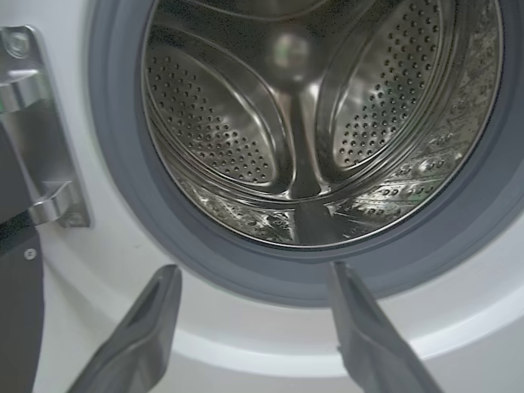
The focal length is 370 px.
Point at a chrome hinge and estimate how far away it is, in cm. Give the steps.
Pixel: (32, 133)
Opposite edges: (0, 28), (56, 221)
Apparent size = sqrt((56 - 0)^2 + (221 - 28)^2) = 201 px
Actual size ≈ 12.4 cm
Depth = focal length * actual size / apparent size = 370 * 12.4 / 201 = 22.8 cm
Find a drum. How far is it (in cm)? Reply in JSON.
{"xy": [310, 117], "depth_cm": 63.2}
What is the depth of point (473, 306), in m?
0.364
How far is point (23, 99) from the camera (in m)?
0.225
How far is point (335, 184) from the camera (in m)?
0.703
